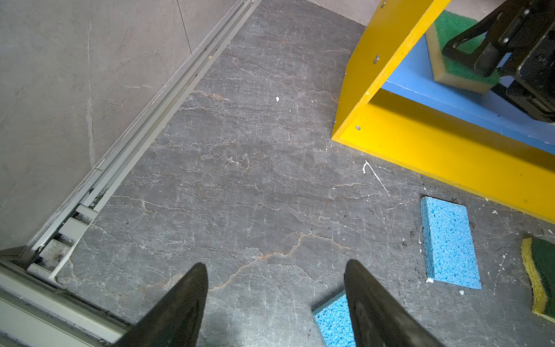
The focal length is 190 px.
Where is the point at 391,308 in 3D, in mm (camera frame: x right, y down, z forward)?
(38, 45, 64)

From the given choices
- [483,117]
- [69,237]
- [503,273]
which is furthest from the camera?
[503,273]

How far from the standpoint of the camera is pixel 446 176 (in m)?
0.359

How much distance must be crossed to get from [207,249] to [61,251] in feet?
0.625

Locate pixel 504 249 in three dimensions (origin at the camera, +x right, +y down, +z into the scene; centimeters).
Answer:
(38.6, 13.6, 33.0)

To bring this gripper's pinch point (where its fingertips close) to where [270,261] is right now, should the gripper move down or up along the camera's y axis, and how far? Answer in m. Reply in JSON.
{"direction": "down", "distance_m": 0.077}

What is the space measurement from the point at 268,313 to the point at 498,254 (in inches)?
15.41

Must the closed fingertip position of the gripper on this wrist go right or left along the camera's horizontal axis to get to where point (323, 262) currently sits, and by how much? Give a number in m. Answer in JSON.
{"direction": "right", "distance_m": 0.068}

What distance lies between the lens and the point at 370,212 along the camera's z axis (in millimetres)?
322

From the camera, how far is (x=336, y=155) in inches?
13.95

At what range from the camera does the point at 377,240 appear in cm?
30.6

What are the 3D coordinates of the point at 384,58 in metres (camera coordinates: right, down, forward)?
(0.127, -0.117, 0.230)

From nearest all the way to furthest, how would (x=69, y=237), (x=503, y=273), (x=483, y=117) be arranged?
(x=483, y=117) → (x=69, y=237) → (x=503, y=273)

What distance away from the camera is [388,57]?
220 mm

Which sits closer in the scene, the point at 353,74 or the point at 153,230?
the point at 153,230

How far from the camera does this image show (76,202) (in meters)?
0.293

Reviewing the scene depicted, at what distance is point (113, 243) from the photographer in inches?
10.14

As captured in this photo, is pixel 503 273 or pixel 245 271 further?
pixel 503 273

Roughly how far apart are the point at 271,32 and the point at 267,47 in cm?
4.8

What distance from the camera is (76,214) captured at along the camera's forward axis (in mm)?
283

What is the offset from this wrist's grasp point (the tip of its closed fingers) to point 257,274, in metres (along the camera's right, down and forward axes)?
(-0.027, 0.091, 0.173)

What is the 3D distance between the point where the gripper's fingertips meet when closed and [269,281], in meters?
0.198

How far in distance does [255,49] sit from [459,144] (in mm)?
463

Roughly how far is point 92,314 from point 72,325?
0.021 metres

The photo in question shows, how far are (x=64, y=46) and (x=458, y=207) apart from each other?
61.2 centimetres

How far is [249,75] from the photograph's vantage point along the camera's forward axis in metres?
0.397
